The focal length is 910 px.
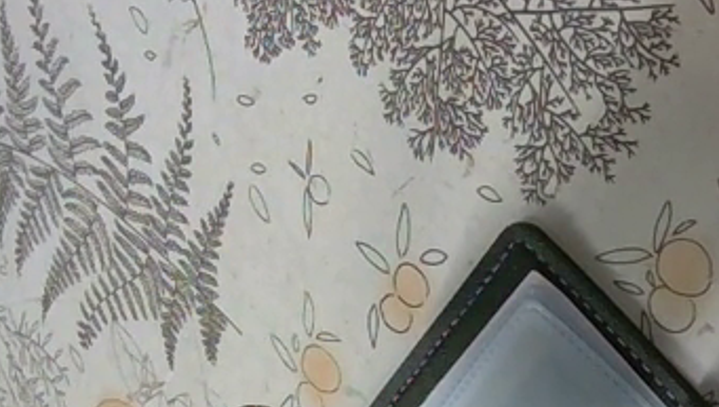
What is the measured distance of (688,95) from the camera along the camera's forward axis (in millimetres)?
144

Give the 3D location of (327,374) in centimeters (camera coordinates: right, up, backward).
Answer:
(-0.7, -4.0, -21.2)

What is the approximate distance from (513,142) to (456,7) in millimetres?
28

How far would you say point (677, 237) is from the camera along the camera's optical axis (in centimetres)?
14.7

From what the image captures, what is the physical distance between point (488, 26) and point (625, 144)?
3.5 centimetres

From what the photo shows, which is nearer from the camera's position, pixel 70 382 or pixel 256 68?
pixel 256 68

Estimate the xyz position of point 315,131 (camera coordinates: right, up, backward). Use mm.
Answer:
(-9, 15, -205)

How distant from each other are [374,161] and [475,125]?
2.8 centimetres

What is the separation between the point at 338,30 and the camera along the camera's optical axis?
0.645 ft

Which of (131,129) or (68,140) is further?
(68,140)

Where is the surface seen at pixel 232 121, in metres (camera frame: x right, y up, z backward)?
(-0.029, 0.019, -0.224)

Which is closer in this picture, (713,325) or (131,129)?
(713,325)

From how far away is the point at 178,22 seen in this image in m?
0.233

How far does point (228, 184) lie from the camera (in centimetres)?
22.8

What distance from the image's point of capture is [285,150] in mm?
212

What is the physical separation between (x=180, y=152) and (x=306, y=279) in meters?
0.052

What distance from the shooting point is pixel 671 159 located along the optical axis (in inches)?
5.77

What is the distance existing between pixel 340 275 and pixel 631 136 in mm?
78

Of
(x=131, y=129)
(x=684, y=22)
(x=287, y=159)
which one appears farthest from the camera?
(x=131, y=129)

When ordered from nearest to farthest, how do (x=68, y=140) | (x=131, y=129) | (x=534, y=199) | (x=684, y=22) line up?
1. (x=684, y=22)
2. (x=534, y=199)
3. (x=131, y=129)
4. (x=68, y=140)

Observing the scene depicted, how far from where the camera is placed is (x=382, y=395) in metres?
0.195

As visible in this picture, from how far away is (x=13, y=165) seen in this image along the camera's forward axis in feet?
0.988
